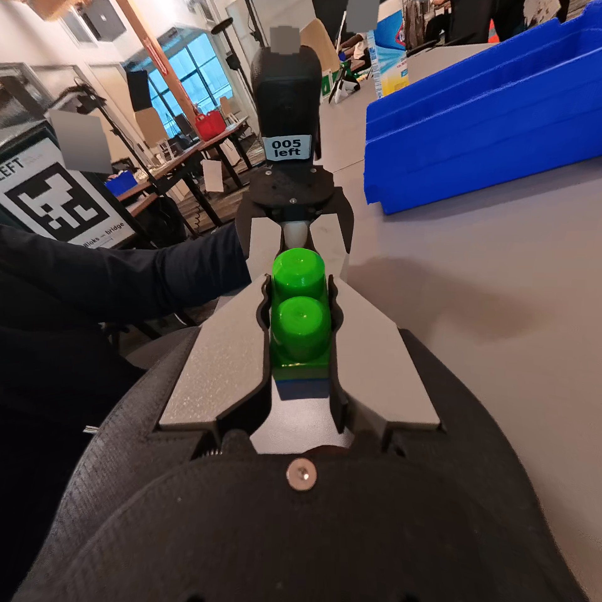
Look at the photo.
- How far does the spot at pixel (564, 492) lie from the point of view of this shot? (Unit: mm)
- 123 mm.
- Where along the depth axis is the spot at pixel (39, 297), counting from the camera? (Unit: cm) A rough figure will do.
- 32 cm.
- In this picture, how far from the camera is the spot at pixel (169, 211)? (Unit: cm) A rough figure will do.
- 193 cm.
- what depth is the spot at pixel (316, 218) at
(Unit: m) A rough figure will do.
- 0.22 m.
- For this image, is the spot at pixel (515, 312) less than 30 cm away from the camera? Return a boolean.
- True
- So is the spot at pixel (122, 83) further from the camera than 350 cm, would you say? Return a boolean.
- True
